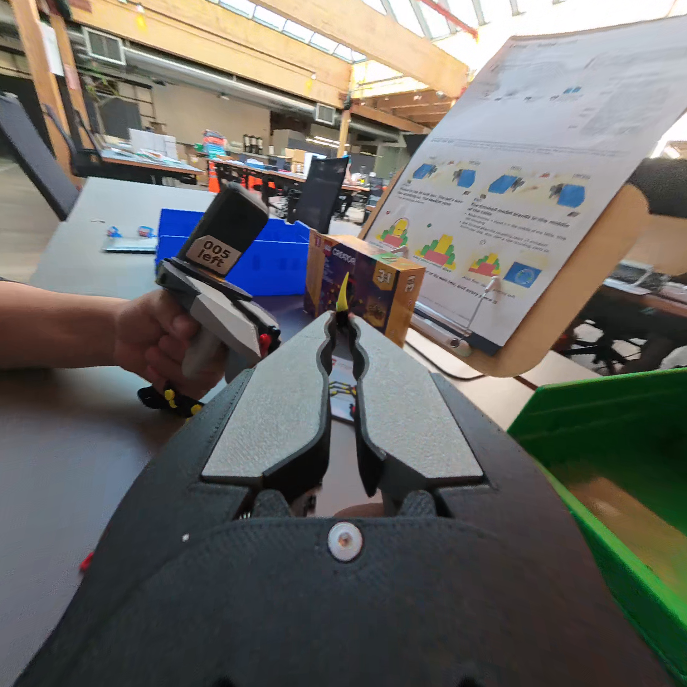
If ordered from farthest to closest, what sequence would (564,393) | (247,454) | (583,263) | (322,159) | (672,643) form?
(322,159)
(583,263)
(564,393)
(672,643)
(247,454)

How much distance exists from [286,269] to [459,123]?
357 mm

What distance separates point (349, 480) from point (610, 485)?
0.26 metres

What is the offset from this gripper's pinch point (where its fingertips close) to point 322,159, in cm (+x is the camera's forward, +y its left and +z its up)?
(153.7, 12.4, 106.3)

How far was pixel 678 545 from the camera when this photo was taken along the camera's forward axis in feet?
0.79

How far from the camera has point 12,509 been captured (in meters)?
0.19

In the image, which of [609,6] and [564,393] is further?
[609,6]

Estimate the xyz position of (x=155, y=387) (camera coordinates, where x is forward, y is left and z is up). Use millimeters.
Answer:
(238, 155, -37)

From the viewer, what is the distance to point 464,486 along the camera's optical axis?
0.06 metres

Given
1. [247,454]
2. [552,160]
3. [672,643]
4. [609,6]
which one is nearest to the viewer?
[247,454]

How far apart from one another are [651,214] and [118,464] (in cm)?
183.7

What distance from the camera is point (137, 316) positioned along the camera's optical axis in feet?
0.76

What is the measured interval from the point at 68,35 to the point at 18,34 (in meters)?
0.69

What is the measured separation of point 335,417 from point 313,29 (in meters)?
6.20

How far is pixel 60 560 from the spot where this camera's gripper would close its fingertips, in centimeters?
21.8

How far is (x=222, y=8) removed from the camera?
496.8 cm

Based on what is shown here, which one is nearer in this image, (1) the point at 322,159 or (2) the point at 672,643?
(2) the point at 672,643

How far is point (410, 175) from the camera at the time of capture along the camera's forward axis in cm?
46.1

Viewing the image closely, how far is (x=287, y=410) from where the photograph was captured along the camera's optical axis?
81mm

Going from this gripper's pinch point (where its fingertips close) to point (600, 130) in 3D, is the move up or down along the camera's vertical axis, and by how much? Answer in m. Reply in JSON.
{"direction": "up", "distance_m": 0.225}

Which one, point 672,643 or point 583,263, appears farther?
point 583,263

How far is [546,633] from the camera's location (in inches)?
1.59

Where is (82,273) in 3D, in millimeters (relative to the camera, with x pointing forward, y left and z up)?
(491, 444, 120)

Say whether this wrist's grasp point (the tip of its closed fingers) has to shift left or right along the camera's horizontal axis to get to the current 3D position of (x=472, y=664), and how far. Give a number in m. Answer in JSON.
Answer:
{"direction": "right", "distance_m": 0.017}

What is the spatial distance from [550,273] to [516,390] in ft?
0.56

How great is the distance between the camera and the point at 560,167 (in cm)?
33.1

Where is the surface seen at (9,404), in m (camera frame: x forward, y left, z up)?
(0.253, 0.293, -0.053)
